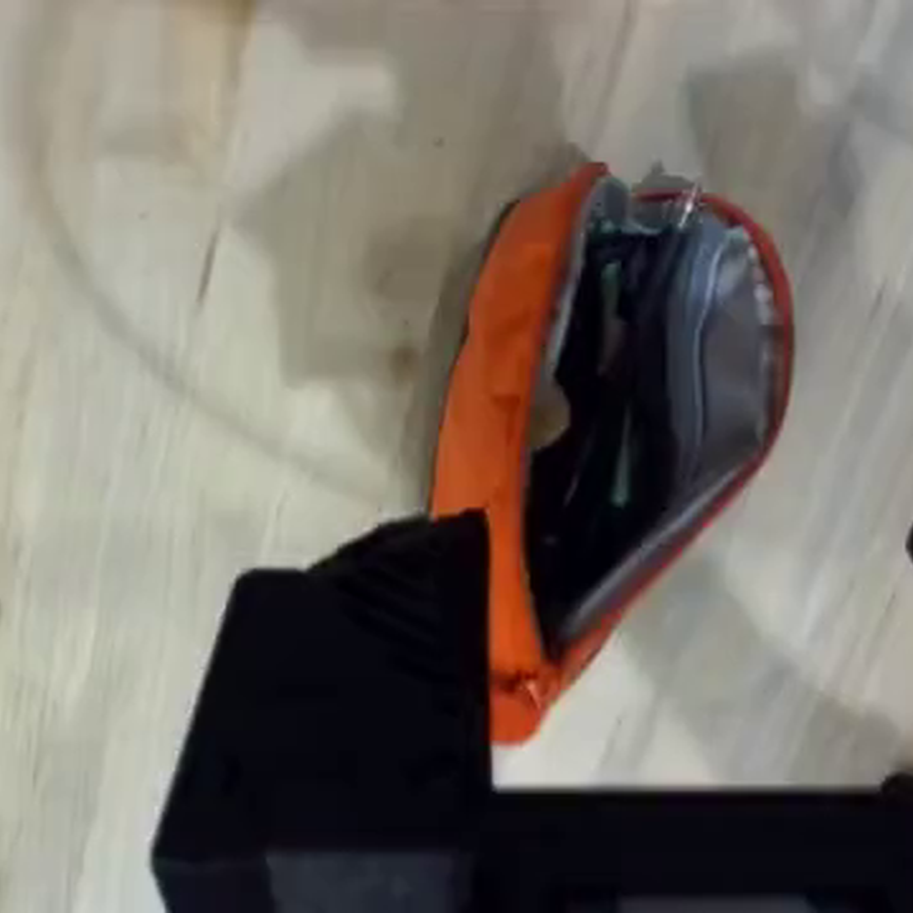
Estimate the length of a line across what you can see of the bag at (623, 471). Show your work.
True span ≈ 10.6 cm
Endpoints: (443, 425), (728, 498)
Span in pixels = √((728 − 443)² + (498 − 425)²) = 294 px
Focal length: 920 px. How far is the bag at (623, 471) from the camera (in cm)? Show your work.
Distance from the camera = focal length × true span ÷ span in pixels = 920 × 10.6 ÷ 294 = 33.2 cm
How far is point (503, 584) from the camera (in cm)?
31.3
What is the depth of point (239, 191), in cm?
35.3
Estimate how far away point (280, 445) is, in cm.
38.6
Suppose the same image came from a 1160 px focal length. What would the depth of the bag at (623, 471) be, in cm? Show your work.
Distance from the camera = focal length × true span ÷ span in pixels = 1160 × 10.6 ÷ 294 = 41.8 cm
